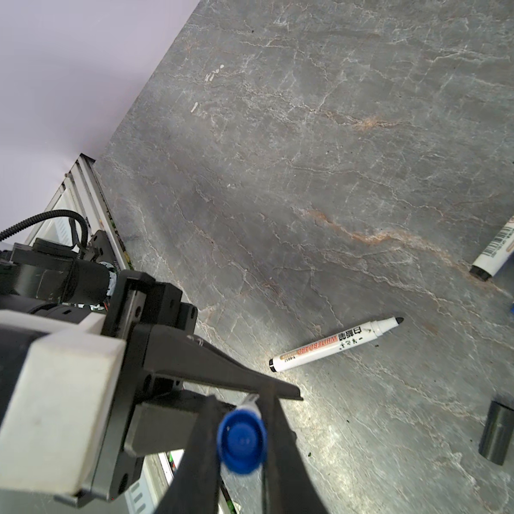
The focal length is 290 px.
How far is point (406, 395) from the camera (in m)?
0.23
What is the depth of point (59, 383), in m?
0.07
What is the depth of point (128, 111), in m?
0.56
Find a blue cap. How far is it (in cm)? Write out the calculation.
Position in the image: (243, 434)
Edges: (216, 441), (266, 441)
Size in the image = 266 - 216 = 50 px
Actual size ≈ 1.2 cm
Distance from the camera = focal length · actual size / size in the image = 290 · 1.2 / 50 = 7.0 cm
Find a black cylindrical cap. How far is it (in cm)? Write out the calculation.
Position in the image: (500, 423)
Edges: (488, 459), (505, 406)
Size in the image = √((505 - 488)² + (459 - 406)²) = 56 px
Actual size ≈ 3.4 cm
Distance from the camera = focal length · actual size / size in the image = 290 · 3.4 / 56 = 17.6 cm
